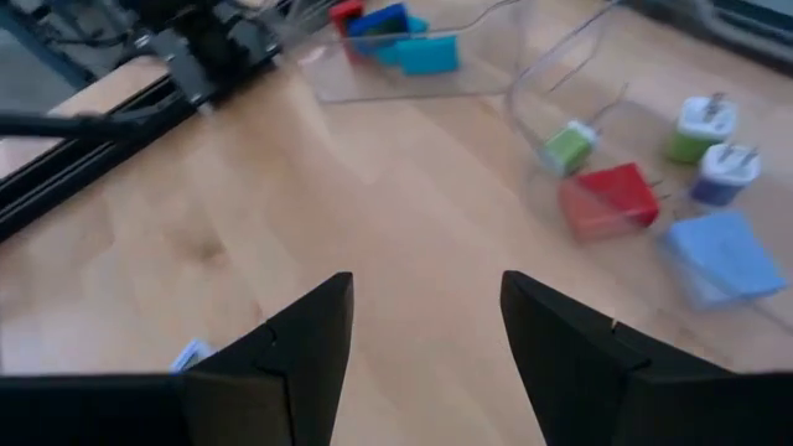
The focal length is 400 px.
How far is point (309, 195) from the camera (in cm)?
39.2
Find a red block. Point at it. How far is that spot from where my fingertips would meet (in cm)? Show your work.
Where the fingertips would meet: at (433, 289), depth ~ 10.9 cm
Red block: at (607, 197), depth ~ 29.7 cm
Forward = object depth - fingertip depth = 29.7 - 10.9 = 18.8 cm
Right of the fingertips ~ 14.8 cm
Down from the fingertips ~ -3.5 cm
Straight-line distance = sqrt(forward**2 + right**2 + down**2) = sqrt(18.8**2 + 14.8**2 + (-3.5)**2) = 24.2 cm
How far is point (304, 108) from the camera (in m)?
0.453
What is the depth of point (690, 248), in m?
0.264
